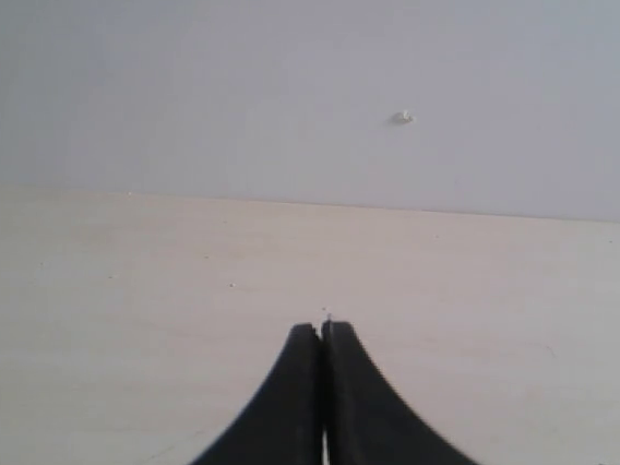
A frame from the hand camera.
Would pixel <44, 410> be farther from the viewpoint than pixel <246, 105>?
nope

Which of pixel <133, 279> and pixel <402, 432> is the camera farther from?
Looks like pixel <133, 279>.

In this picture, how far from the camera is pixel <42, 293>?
19.5 in.

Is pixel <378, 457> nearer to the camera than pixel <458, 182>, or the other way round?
It looks like pixel <378, 457> is nearer.

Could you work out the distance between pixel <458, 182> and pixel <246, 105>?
Approximately 11.3 in.

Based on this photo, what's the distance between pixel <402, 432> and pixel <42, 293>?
It's about 19.5 in.

